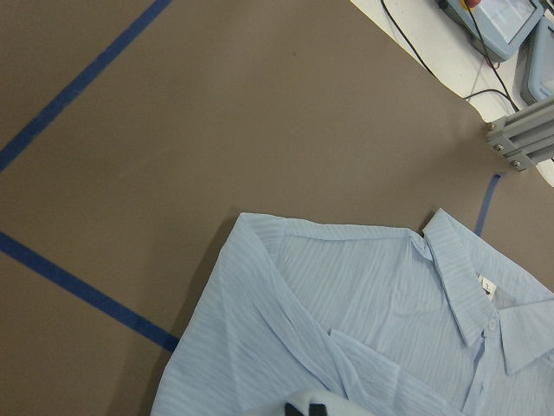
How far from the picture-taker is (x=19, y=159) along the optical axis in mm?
271

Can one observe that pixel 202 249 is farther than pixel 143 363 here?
Yes

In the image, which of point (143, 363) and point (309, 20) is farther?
point (309, 20)

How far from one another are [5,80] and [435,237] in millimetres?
397

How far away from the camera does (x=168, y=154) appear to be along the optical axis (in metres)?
0.318

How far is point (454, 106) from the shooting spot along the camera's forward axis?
484 millimetres

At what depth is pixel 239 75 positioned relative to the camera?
36.5cm

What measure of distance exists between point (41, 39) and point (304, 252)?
263mm

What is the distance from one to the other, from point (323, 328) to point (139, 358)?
14.7 cm

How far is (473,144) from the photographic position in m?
0.482

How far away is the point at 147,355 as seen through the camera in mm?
276

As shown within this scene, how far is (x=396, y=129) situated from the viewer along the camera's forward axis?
43.5 cm

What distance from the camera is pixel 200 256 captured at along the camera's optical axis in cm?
30.9

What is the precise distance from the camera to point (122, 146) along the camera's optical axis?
0.996 ft

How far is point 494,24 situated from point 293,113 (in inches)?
21.44

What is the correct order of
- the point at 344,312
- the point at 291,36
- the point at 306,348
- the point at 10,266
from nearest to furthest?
the point at 10,266
the point at 306,348
the point at 344,312
the point at 291,36

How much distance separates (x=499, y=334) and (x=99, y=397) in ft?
1.267

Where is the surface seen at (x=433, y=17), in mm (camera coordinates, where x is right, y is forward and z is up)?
(265, 684, 328)

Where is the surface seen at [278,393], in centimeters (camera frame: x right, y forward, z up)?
(0.1, 30.8, -14.0)

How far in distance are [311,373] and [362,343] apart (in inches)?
2.18

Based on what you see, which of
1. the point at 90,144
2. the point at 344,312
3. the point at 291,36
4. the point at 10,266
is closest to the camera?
the point at 10,266

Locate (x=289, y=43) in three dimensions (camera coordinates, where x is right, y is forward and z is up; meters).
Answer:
(0.012, 0.400, 0.165)

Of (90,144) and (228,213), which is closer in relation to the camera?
(90,144)
